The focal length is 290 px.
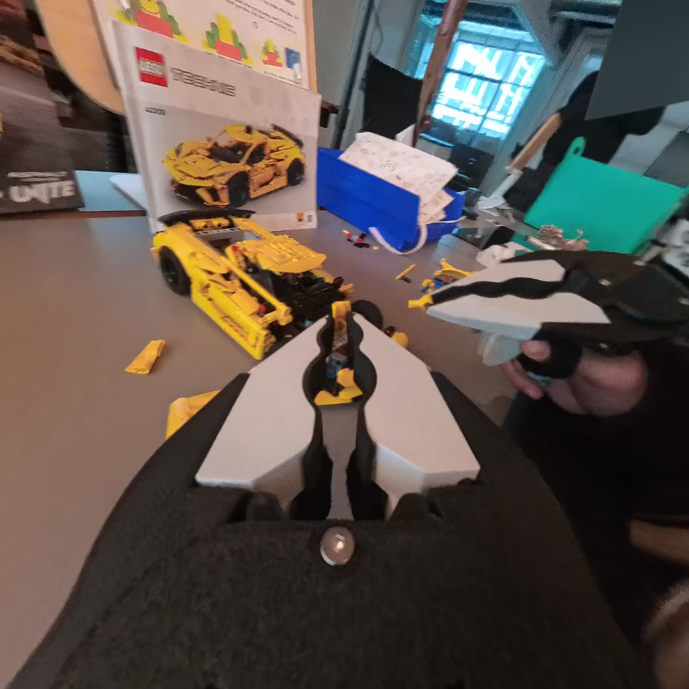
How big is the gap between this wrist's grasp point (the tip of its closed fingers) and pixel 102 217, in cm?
40.2

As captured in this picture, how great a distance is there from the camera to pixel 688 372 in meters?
0.201

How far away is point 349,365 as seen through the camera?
240 mm

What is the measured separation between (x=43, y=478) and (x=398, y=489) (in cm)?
19.4

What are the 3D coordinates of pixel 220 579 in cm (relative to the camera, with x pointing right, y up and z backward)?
(-2.0, -3.7, -4.6)

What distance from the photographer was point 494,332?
0.181 m

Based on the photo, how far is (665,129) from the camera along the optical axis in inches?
192.03

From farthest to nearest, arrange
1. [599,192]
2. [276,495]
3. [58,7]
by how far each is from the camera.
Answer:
[599,192] > [58,7] > [276,495]

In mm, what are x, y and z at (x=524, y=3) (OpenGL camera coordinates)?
(2407, 4566, -3865)

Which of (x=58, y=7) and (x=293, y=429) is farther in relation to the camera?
(x=58, y=7)

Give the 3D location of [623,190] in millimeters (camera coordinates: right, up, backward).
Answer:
(961, 529, -994)

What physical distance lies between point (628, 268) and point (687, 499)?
18.3 cm

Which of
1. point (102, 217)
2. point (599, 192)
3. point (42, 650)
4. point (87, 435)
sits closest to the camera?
point (42, 650)

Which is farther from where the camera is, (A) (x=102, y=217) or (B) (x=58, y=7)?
(A) (x=102, y=217)

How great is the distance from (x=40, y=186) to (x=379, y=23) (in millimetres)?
5720

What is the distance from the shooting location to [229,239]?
1.084 feet

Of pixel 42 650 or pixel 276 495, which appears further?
pixel 276 495

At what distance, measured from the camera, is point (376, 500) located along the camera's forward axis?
18.8cm

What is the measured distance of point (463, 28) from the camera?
15.912ft

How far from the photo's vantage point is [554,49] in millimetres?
4816

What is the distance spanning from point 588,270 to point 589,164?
4.126 ft

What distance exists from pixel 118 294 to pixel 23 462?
0.164m

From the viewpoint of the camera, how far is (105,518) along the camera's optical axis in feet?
0.483

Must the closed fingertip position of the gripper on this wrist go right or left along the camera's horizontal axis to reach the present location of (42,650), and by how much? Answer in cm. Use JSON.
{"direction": "left", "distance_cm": 4.4}

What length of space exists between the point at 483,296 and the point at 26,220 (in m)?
0.473

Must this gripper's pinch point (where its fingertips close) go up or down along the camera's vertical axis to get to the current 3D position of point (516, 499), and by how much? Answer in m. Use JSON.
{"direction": "down", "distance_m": 0.047}

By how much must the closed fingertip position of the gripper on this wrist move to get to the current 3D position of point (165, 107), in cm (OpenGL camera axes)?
(-19.1, 23.7, -15.5)
